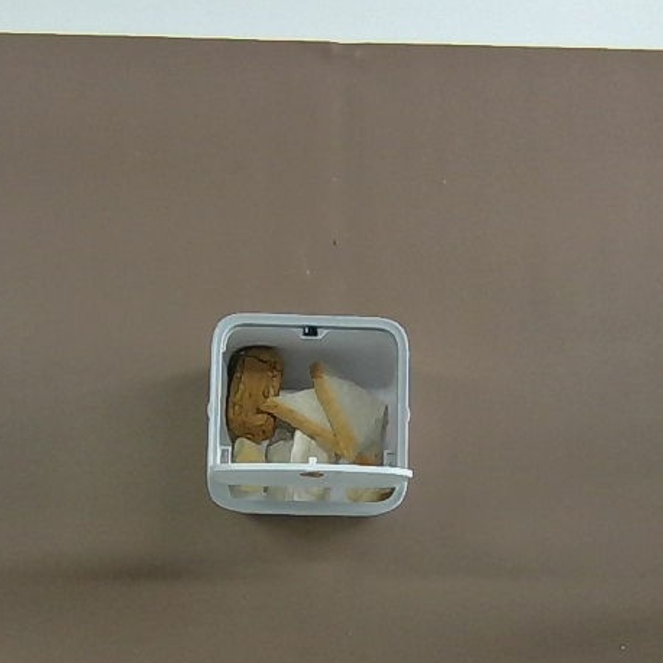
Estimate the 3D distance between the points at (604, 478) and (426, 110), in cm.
37.7
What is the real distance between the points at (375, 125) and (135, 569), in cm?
46.2
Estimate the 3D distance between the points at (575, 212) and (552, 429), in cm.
20.5
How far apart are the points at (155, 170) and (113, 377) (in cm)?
19.7
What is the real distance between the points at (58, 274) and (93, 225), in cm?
5.5
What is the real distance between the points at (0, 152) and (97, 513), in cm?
34.6
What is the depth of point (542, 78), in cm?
93.1
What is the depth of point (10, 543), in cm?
86.1
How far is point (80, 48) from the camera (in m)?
0.927
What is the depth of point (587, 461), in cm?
88.4
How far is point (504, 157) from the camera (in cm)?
92.3
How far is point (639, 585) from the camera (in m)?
0.862
